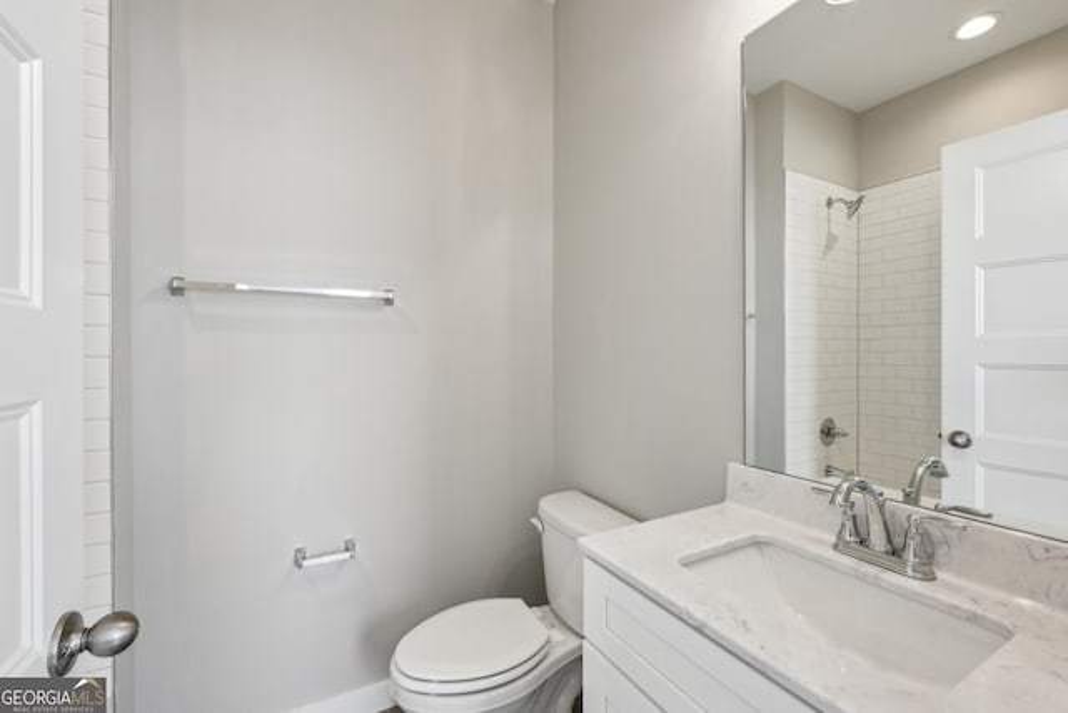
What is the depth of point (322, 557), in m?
1.44
